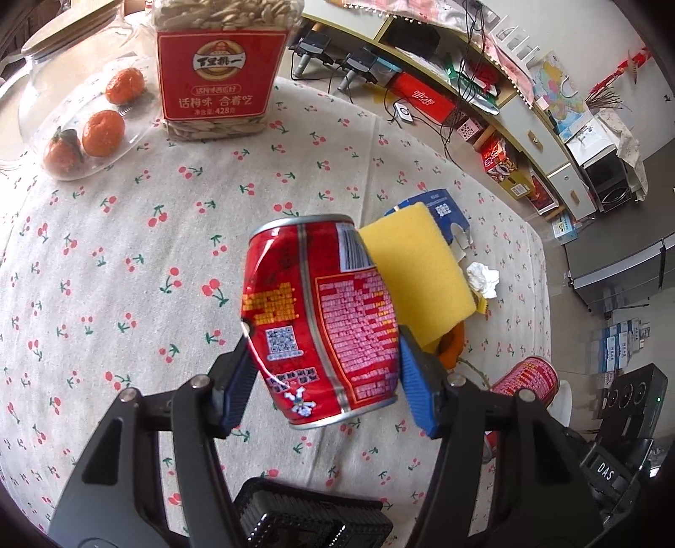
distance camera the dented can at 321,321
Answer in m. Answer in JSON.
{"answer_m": 0.09}
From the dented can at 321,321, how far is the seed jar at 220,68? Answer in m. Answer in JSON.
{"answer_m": 0.16}
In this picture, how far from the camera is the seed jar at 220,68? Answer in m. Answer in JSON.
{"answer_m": 0.11}
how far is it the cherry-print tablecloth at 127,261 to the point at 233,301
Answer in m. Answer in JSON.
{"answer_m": 0.08}
